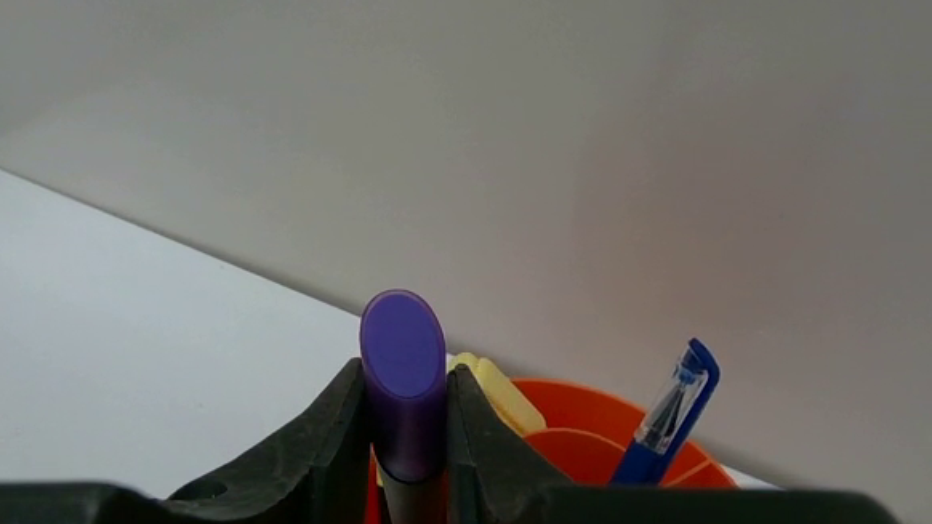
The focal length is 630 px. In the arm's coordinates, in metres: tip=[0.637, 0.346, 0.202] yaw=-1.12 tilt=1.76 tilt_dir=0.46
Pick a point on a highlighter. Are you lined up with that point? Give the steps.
Highlighter: pixel (402, 358)
Going straight down, the gripper lands at: (409, 377)
Error right in the image ≈ -0.002 m
Error up in the image ≈ -0.015 m (measured parallel to the ground, though from here the point appears above the landing spot)
Image right, in the arm's axes = (cos(yaw), sin(yaw)) = (cos(-1.12), sin(-1.12)) = (0.436, -0.900)
Image up, in the arm's axes = (-sin(yaw), cos(yaw)) = (0.900, 0.436)
Move = error right × image right + error up × image up = -0.002 × (0.436, -0.900) + (-0.015) × (0.900, 0.436) = (-0.014, -0.005) m
Target = tip + move = (0.637, 0.346) + (-0.014, -0.005) = (0.623, 0.341) m
Length of the move = √((-0.014)² + (-0.005)²) = 0.015 m
Lined up (within 0.02 m)? 0.015 < 0.02, so yes
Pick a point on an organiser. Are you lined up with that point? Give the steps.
Organiser: pixel (612, 452)
Going straight down, the gripper lands at: (409, 377)
Error right in the image ≈ 0.068 m
Error up in the image ≈ 0.024 m (measured parallel to the ground, though from here the point appears below the landing spot)
Image right, in the arm's axes = (cos(yaw), sin(yaw)) = (cos(-1.12), sin(-1.12)) = (0.436, -0.900)
Image up, in the arm's axes = (-sin(yaw), cos(yaw)) = (0.900, 0.436)
Move = error right × image right + error up × image up = 0.068 × (0.436, -0.900) + 0.024 × (0.900, 0.436) = (0.051, -0.051) m
Target = tip + move = (0.637, 0.346) + (0.051, -0.051) = (0.688, 0.295) m
Length of the move = √(0.051² + (-0.051)²) = 0.072 m
Lined up (within 0.02 m)? 0.072 ≥ 0.02, so no
